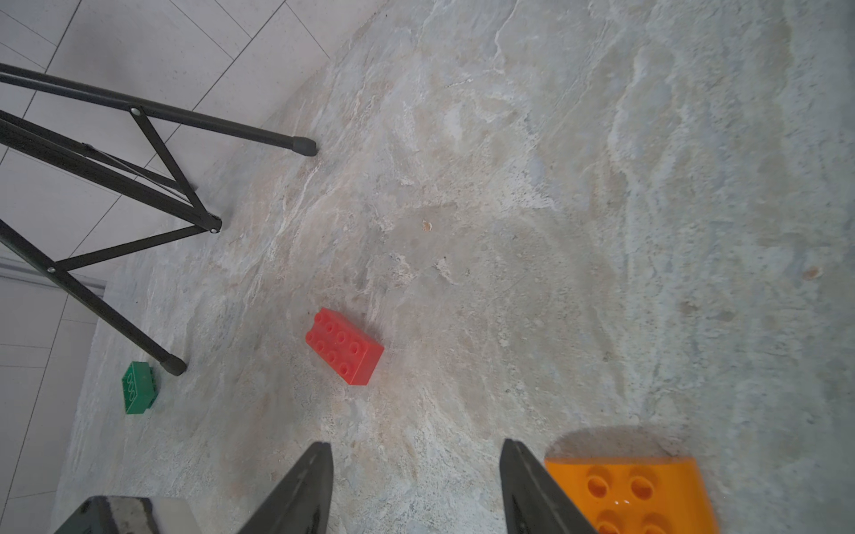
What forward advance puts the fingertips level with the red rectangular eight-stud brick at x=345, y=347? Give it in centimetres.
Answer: About 12.1 centimetres along the axis.
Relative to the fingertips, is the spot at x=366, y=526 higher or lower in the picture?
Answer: The spot at x=366, y=526 is lower in the picture.
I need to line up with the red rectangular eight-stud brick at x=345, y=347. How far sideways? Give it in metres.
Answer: My estimate is 0.054 metres left.
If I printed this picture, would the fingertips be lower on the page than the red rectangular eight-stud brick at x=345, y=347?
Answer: Yes.
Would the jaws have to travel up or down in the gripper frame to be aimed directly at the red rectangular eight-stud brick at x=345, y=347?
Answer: Move the gripper down.
